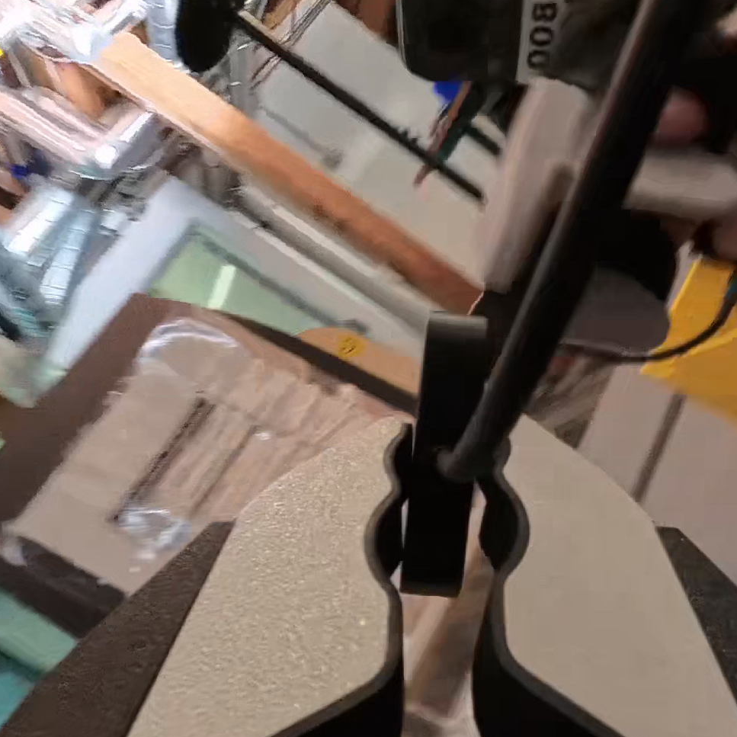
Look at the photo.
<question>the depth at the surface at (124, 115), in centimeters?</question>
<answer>roughly 344.7 centimeters</answer>
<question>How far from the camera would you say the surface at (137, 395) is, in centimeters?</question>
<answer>roughly 52.4 centimeters</answer>
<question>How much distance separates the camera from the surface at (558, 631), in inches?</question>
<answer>roughly 2.8 inches</answer>
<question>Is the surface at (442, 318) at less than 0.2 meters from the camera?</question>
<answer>yes</answer>
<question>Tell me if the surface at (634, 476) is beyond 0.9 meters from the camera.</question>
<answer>no</answer>
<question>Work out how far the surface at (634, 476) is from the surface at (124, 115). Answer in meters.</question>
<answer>roughly 3.469 meters</answer>
